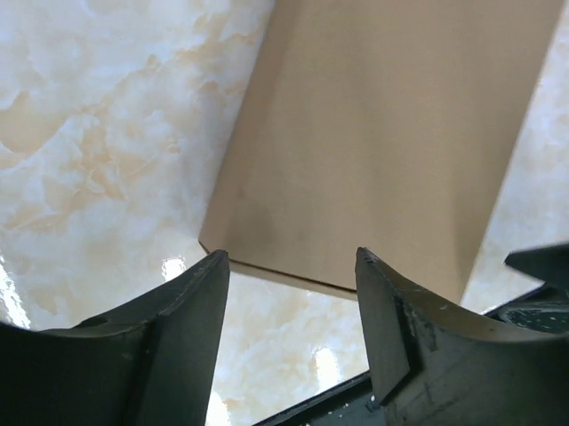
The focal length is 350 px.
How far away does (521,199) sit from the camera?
0.349 metres

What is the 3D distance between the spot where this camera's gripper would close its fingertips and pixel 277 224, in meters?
0.039

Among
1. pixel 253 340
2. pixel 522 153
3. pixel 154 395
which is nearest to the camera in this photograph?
pixel 154 395

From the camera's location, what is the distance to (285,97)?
17.7 centimetres

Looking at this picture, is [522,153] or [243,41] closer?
[243,41]

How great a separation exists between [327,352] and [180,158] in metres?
0.192

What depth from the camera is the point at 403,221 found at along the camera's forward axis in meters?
0.217

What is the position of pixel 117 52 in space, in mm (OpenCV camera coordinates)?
(-99, -93, 199)

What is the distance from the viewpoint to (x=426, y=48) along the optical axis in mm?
203

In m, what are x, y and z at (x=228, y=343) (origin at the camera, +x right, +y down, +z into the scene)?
(-0.044, 0.094, 0.251)

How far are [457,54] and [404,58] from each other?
0.041 metres

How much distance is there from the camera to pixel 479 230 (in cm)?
24.4

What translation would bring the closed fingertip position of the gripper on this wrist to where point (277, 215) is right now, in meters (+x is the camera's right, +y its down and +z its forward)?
(-0.007, -0.018, 0.036)

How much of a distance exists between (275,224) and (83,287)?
127 mm

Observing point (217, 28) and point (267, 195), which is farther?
point (217, 28)

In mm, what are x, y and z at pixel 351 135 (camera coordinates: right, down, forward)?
(35, -44, 193)

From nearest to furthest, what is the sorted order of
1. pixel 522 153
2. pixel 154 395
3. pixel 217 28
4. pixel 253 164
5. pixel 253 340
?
pixel 154 395 < pixel 253 164 < pixel 217 28 < pixel 253 340 < pixel 522 153

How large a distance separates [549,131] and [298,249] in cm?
32.4

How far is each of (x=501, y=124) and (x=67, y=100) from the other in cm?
27.6

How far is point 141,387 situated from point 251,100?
178mm

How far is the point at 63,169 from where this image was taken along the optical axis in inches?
7.76

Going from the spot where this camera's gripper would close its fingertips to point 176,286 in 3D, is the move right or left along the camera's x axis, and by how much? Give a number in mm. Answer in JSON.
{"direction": "left", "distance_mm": 34}

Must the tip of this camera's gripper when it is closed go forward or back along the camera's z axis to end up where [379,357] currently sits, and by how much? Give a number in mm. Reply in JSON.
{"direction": "back", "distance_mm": 42}

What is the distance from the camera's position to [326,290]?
205 millimetres

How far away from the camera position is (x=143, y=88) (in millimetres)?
207

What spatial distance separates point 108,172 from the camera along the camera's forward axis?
20.6cm

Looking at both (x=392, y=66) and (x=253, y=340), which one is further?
(x=253, y=340)
